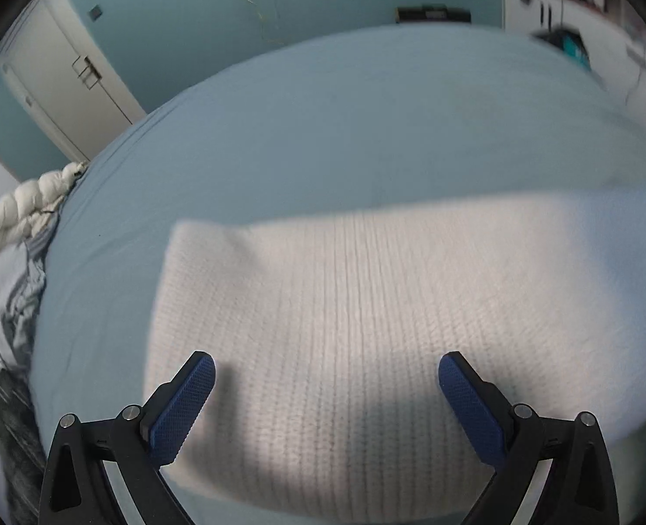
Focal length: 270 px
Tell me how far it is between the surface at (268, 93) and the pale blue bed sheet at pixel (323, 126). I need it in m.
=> Roughly 0.162 metres in a straight line.
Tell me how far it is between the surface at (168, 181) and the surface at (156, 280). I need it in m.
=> Roughly 0.151 metres in a straight line.
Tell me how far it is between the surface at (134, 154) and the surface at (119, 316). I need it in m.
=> Roughly 0.353 metres in a straight line.
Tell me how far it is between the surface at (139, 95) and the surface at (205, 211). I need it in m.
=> Roughly 1.810 metres in a straight line.
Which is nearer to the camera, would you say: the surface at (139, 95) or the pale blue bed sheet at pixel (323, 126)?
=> The pale blue bed sheet at pixel (323, 126), by the look of it.
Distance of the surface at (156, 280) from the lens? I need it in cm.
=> 22.4 centimetres.
